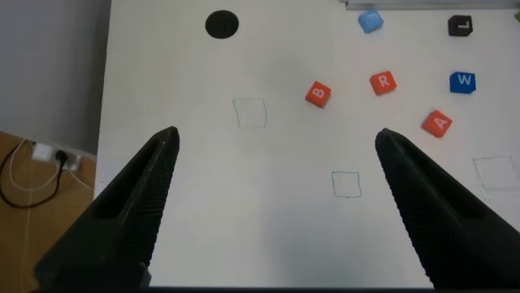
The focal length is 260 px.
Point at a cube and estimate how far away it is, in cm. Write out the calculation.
Position in the image: (463, 81)
Endpoints: (463, 72), (463, 93)
Size in the image = 93 - 72 = 21 px
True size ≈ 3.2 cm
Distance from the camera = focal length * true size / size in the image = 260 * 3.2 / 21 = 39.6 cm
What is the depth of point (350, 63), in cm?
43.7
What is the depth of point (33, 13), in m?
0.360
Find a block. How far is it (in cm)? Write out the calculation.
Position in the image: (318, 94)
Endpoints: (314, 103), (324, 85)
Size in the image = sqrt((324 - 314)^2 + (103 - 85)^2) = 21 px
True size ≈ 3.2 cm
Distance from the camera = focal length * true size / size in the image = 260 * 3.2 / 21 = 39.6 cm
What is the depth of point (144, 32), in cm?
46.1
